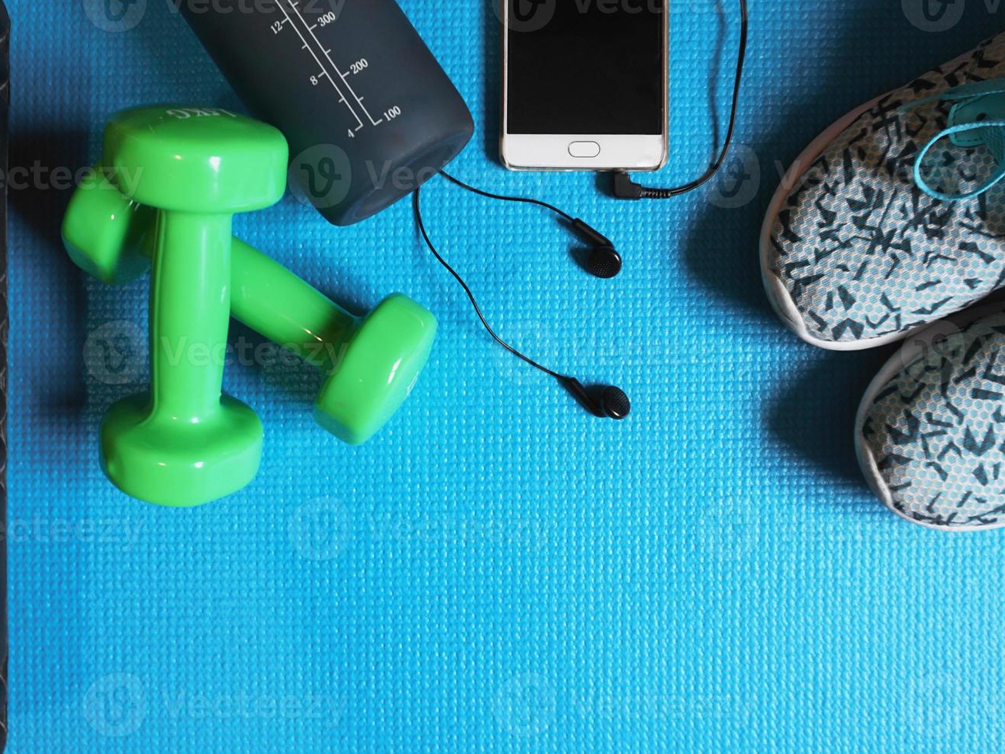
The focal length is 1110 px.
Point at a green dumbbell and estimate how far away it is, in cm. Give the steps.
Pixel: (189, 299)
Opposite edges: (178, 506), (197, 109)
Size in the image = √((197 − 178)² + (506 − 109)²) = 397 px
Real size ≈ 17.1 cm
Depth = focal length × real size ÷ size in the image = 1110 × 17.1 ÷ 397 = 47.8 cm
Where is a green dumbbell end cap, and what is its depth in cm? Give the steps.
Pixel: (196, 159)
Opposite edges: (105, 147), (285, 171)
Size in the image = √((285 − 105)² + (171 − 147)²) = 182 px
Real size ≈ 7.6 cm
Depth = focal length × real size ÷ size in the image = 1110 × 7.6 ÷ 182 = 46.4 cm
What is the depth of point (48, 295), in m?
0.576
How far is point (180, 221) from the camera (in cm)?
46.9
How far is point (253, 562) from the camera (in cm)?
58.5
